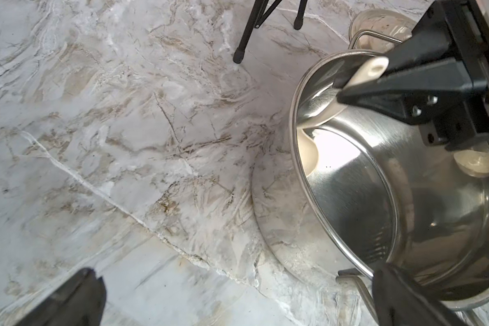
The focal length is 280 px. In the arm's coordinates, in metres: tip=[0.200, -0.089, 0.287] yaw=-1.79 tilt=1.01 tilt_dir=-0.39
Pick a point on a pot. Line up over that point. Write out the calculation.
Pot: pixel (404, 208)
Spot straight below the gripper: (180, 288)
Error right in the picture: about 0.330 m
Error up in the picture: about 0.098 m
Picture right, in the arm's axes = (cos(yaw), sin(yaw)) = (cos(-1.79), sin(-1.79)) = (-0.217, -0.976)
Picture up, in the arm's axes = (-sin(yaw), cos(yaw)) = (0.976, -0.217)
Move = error right * picture right + error up * picture up = 0.330 * (-0.217, -0.976) + 0.098 * (0.976, -0.217) = (0.024, -0.343) m
New position = tip + move = (0.200, -0.089) + (0.024, -0.343) = (0.224, -0.432) m
Length of the move = sqrt(0.024^2 + (-0.343)^2) = 0.344 m
Already lined up (within 0.02 m)? 0.344 >= 0.02, so no
